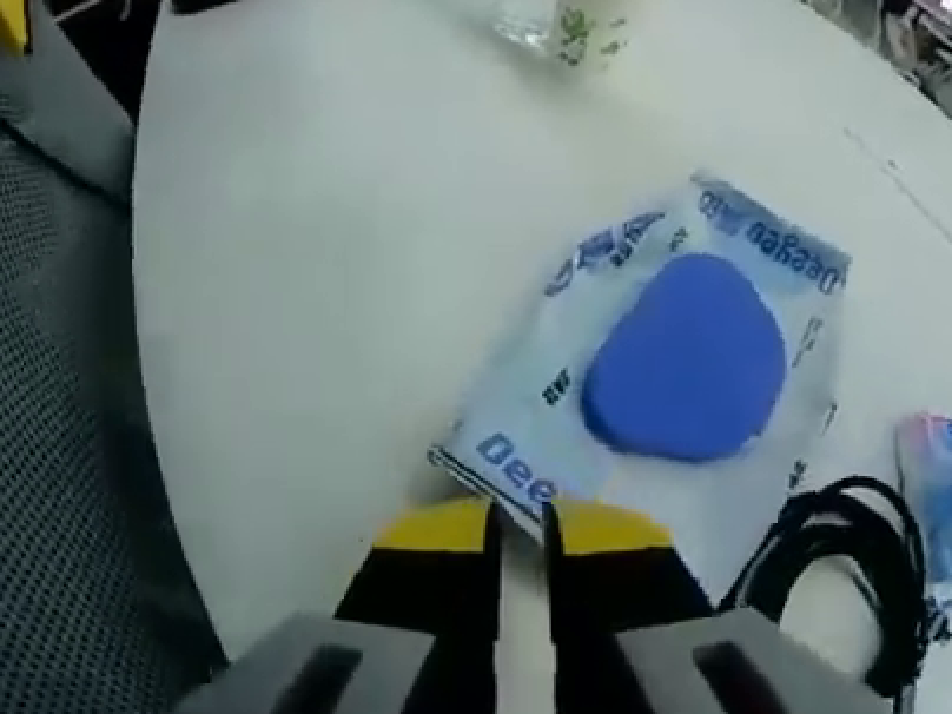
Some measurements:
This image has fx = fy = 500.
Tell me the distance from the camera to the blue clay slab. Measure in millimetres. Approximately 183 millimetres
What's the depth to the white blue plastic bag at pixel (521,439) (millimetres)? Approximately 154 millimetres
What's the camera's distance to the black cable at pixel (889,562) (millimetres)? Approximately 141 millimetres
